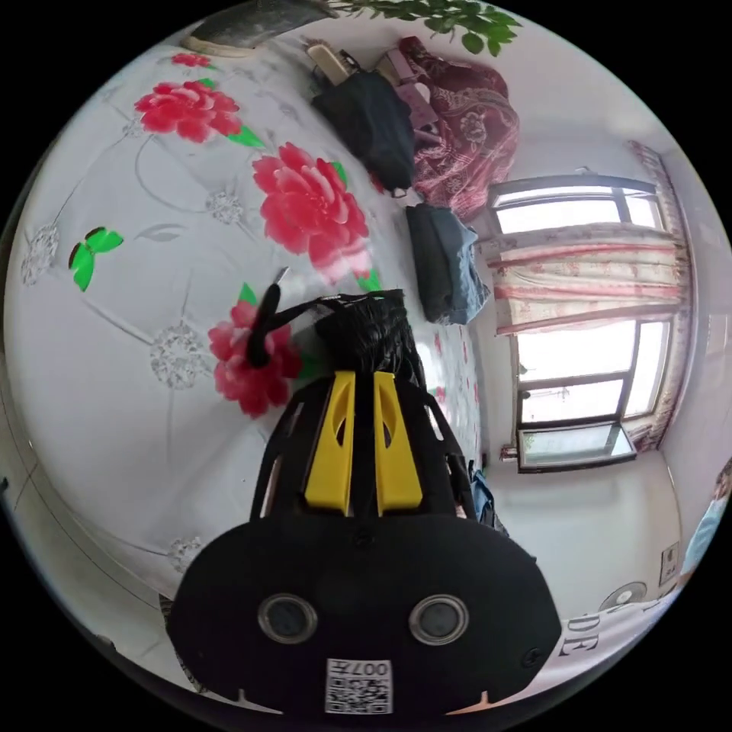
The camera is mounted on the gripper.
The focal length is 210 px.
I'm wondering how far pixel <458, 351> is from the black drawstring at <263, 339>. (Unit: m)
1.049 m
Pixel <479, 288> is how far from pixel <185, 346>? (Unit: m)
0.777 m
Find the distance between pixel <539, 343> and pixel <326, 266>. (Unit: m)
2.372 m
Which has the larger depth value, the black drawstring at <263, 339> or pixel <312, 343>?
pixel <312, 343>
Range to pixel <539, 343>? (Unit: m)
1.767 m
